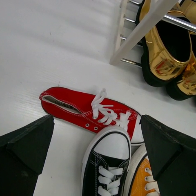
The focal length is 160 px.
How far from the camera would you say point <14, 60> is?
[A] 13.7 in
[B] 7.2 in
[A]
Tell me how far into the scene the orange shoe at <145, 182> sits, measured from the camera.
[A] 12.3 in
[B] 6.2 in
[A]
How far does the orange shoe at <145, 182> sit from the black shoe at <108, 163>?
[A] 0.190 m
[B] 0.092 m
[B]
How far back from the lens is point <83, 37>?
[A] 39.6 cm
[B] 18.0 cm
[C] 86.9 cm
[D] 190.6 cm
[A]
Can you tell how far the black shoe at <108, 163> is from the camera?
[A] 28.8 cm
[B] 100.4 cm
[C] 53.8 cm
[A]
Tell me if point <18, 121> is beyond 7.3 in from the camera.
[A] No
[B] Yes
[B]
